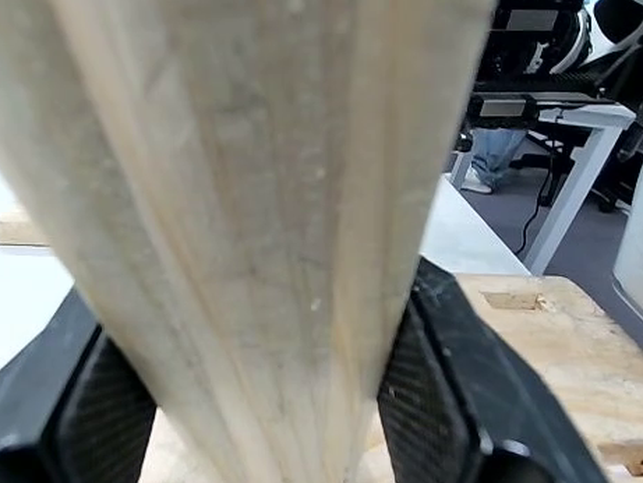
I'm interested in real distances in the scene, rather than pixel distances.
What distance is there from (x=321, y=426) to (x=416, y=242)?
1.62 inches

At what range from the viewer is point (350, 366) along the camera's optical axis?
0.069 metres

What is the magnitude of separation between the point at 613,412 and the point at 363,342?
152mm

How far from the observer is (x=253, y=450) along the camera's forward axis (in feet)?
0.272

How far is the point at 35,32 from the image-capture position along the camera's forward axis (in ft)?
0.152

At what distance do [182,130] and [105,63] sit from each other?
0.038ft

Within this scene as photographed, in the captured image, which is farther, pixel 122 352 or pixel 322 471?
pixel 322 471

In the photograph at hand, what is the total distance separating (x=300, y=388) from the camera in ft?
0.233

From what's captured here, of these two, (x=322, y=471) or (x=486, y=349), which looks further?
(x=322, y=471)

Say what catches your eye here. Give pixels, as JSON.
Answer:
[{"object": "leg", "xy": [250, 155]}]

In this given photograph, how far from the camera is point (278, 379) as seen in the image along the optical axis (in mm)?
68

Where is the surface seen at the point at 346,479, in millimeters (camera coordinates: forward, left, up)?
(110, -6, -60)

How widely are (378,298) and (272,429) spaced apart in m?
0.035

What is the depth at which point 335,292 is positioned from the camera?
0.061 meters

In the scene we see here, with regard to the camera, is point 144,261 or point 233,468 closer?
point 144,261

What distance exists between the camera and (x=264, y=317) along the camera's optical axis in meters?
0.060

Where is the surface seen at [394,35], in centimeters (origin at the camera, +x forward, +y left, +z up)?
(5.5, -0.9, 2.6)

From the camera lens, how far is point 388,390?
0.066 metres
